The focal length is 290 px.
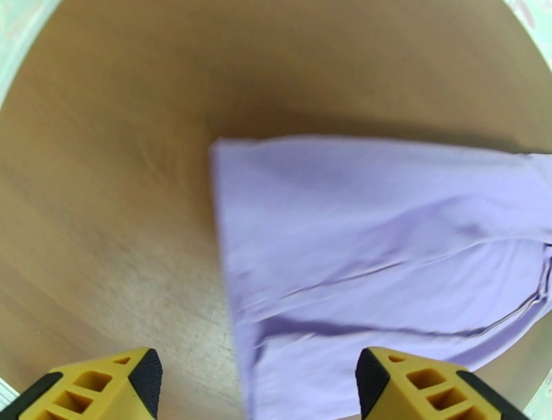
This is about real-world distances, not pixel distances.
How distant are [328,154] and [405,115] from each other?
6.7 cm

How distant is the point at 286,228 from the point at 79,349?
0.187m

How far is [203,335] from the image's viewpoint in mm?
182

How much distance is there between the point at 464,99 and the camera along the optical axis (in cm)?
17.8

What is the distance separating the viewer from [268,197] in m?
0.172

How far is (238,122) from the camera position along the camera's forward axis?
0.535 ft

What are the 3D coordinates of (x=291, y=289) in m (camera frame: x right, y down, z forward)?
(0.018, 0.046, 0.184)

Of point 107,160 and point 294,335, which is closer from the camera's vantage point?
point 107,160

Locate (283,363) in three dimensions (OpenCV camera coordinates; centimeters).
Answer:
(1.4, 10.6, 19.3)

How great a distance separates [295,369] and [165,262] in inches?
4.84

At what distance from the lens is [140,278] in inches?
6.73

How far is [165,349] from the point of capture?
0.594 feet

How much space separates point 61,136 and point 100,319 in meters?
0.129

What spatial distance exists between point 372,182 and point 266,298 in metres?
0.101

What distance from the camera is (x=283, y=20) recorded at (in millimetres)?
155

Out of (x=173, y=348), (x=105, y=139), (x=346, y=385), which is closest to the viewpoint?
(x=105, y=139)

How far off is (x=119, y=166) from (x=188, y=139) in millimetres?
47

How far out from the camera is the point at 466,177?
0.188 metres

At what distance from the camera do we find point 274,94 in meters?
0.163

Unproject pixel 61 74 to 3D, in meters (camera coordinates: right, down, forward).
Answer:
(-0.140, -0.099, 0.141)

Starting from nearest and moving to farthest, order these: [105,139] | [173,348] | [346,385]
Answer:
[105,139]
[173,348]
[346,385]

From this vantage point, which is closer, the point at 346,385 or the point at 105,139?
the point at 105,139

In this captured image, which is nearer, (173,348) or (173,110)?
(173,110)
